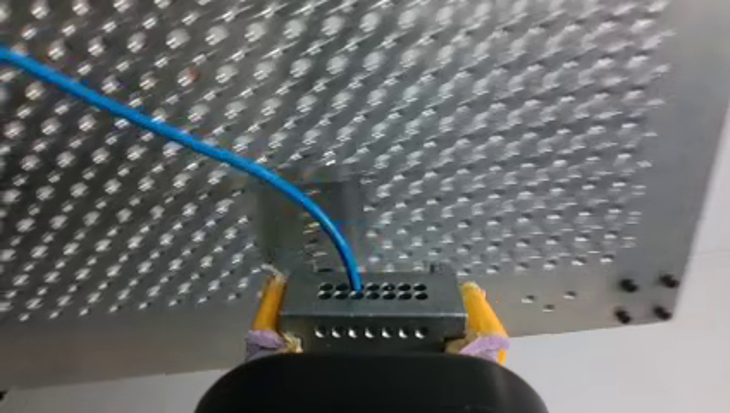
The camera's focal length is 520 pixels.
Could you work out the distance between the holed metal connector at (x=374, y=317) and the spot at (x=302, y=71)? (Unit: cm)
Around 19.6 centimeters.

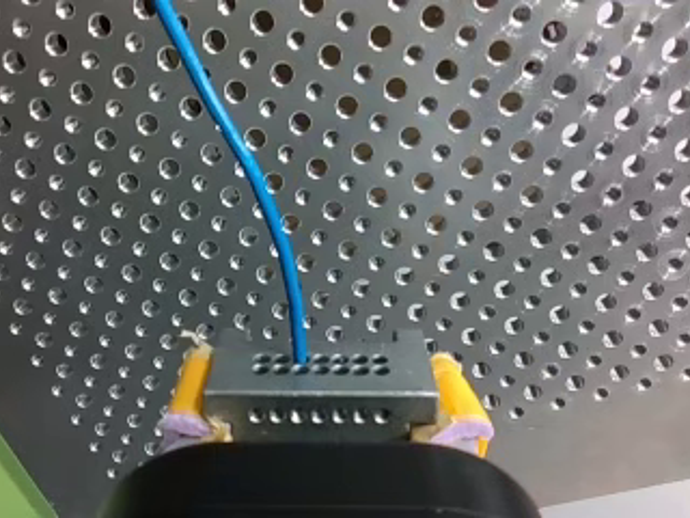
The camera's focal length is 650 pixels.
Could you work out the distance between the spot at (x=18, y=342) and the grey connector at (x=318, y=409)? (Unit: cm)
Around 26.0 centimeters.

